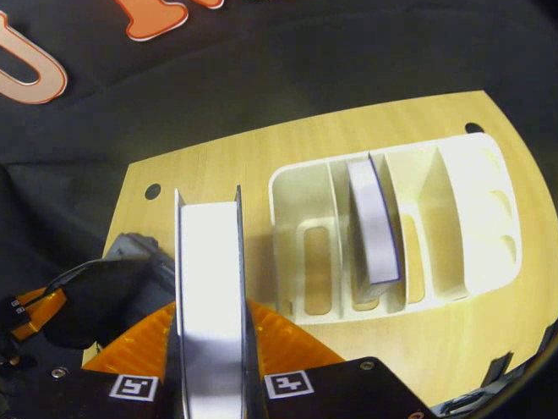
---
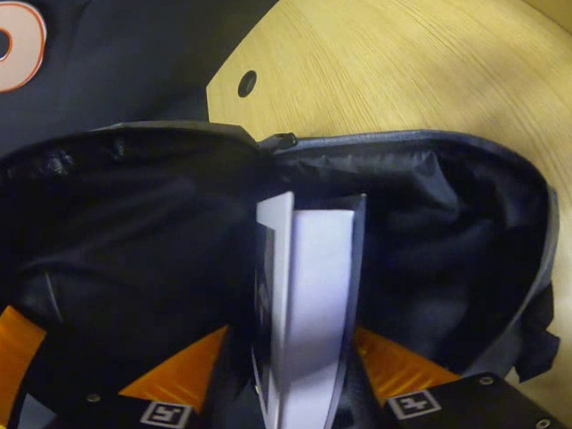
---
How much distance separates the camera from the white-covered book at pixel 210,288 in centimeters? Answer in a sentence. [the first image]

The depth at the white-covered book at pixel 210,288 is 12.6 cm.

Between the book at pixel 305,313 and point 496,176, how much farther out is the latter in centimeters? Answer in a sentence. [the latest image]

Along the optical axis, point 496,176 is offset behind the book at pixel 305,313 by 5.0 cm.

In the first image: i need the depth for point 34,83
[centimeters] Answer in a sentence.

In camera coordinates, point 34,83 has a depth of 34.4 cm.

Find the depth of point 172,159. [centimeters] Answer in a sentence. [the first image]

The camera sees point 172,159 at a depth of 73.9 cm.

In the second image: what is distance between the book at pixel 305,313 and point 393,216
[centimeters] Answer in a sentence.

A straight line from the book at pixel 305,313 to point 393,216 would be 13.4 cm long.

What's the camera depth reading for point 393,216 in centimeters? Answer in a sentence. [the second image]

The z-distance from the camera to point 393,216 is 20.6 cm.

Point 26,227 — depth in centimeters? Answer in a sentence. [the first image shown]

The estimated depth of point 26,227 from the camera is 67.4 cm.

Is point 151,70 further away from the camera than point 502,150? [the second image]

Yep.

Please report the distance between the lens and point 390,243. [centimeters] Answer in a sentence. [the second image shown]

The estimated depth of point 390,243 from the camera is 20.5 cm.

